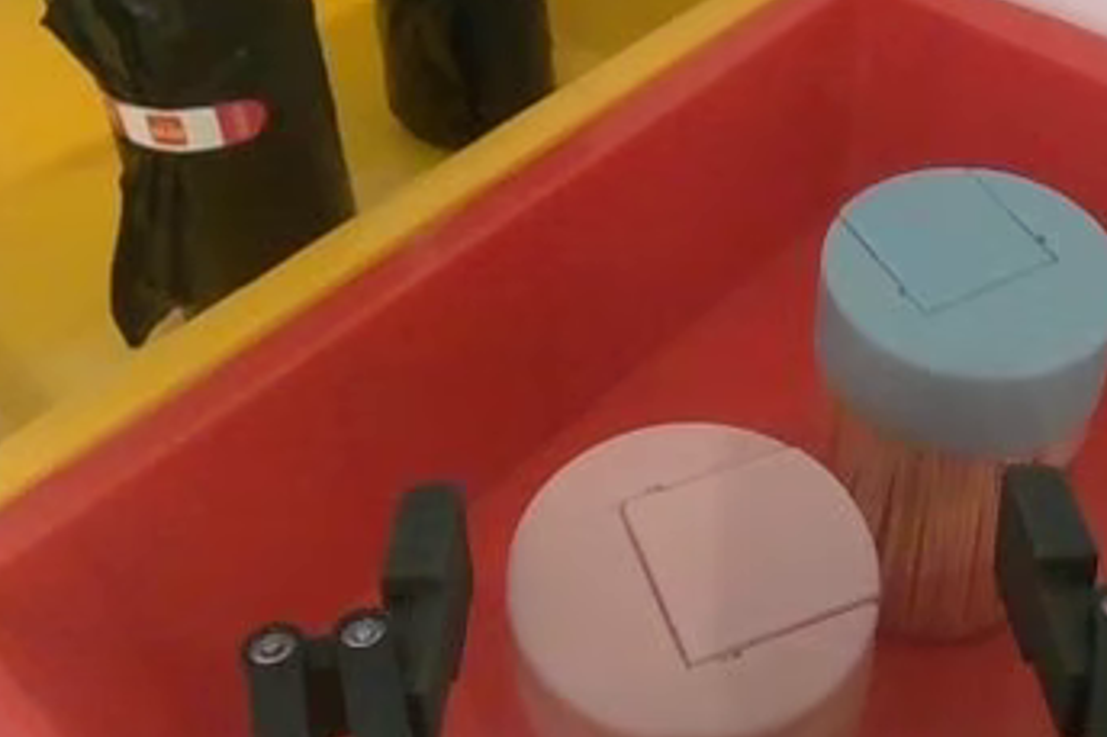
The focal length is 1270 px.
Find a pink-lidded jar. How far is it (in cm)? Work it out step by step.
Location: (690, 590)
Opposite edges: (506, 595), (876, 595)
Span in pixels = 876 - 506 = 370 px
Physical span ≈ 4.8 cm
Depth = focal length · physical span / span in pixels = 1270 · 4.8 / 370 = 16.5 cm
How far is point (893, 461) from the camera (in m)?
0.209
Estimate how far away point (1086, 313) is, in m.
0.198
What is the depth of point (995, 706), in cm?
23.6
